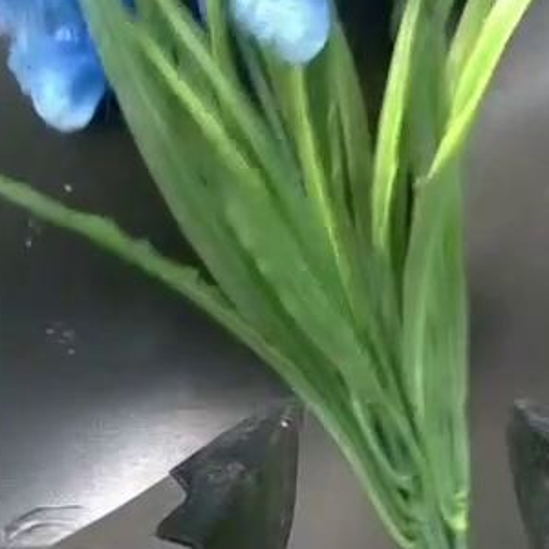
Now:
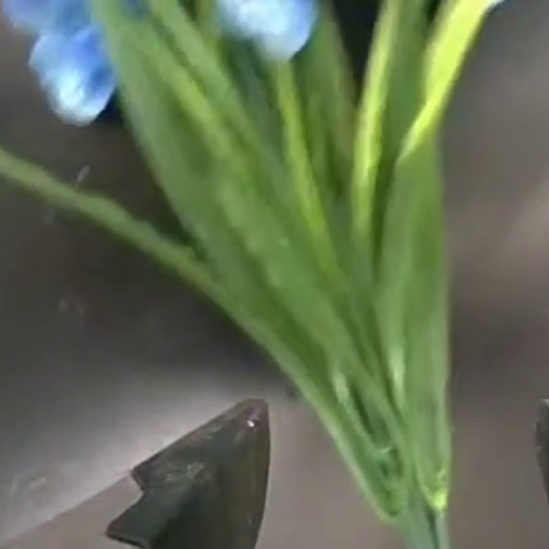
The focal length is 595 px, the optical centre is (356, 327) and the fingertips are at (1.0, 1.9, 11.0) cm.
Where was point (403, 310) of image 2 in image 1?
[425, 334]
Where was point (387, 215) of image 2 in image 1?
[408, 234]
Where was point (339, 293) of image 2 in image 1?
[360, 319]
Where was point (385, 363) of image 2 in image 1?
[405, 388]
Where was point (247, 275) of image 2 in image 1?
[260, 299]
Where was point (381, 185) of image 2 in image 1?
[401, 202]
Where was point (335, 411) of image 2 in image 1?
[353, 438]
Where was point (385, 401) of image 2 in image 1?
[405, 426]
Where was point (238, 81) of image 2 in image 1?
[246, 88]
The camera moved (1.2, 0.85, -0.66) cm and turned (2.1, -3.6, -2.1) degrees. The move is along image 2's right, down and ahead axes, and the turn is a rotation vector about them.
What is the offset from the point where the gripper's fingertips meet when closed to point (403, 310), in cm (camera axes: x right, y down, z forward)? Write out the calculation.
Match in image 1: (425, 334)
Lens distortion: small
With the camera's turn undone = (425, 334) rotated by (-2.1, 3.6, 2.1) degrees = (463, 359)
Disparity in x = 463 - 403 = 60 px
Pixels from centre = 463 - 356 = 107 px
Depth = (focal length * move right - pixels from centre * move ahead) / disparity = (595 * 1.2 - 107 * (-0.66)) / 60 = (714 - (-70.62)) / 60 = 784.62 / 60 = 13.1 cm
Right of the camera = (x - centre x) * depth / focal length = (403 - 356) * 13.1 / 595 = 1.0 cm
Down from the camera = (y - centre y) * depth / focal length = (310 - 327) * 13.1 / 595 = -0.4 cm
From the fingertips = (right, down, depth) - fingertips = (1.0, -0.4, 13.1) - (1.0, 1.9, 11.0) = (0.0, -2.3, 2.1) cm
Between the fingers? no
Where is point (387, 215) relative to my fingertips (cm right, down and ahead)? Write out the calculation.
Match in image 1: (408, 234)
Lens distortion: small
With the camera's turn undone = (408, 234) rotated by (-2.1, 3.6, 2.1) degrees = (449, 258)
Disparity in x = 449 - 387 = 62 px
Pixels from centre = 449 - 356 = 93 px
Depth = (focal length * move right - pixels from centre * move ahead) / disparity = (595 * 1.2 - 93 * (-0.66)) / 62 = (714 - (-61.38)) / 62 = 775.38 / 62 = 12.5 cm
Right of the camera = (x - centre x) * depth / focal length = (387 - 356) * 12.5 / 595 = 0.7 cm
Down from the camera = (y - centre y) * depth / focal length = (215 - 327) * 12.5 / 595 = -2.4 cm
From the fingertips = (right, down, depth) - fingertips = (0.7, -2.4, 12.5) - (1.0, 1.9, 11.0) = (-0.3, -4.3, 1.5) cm
Between the fingers? no
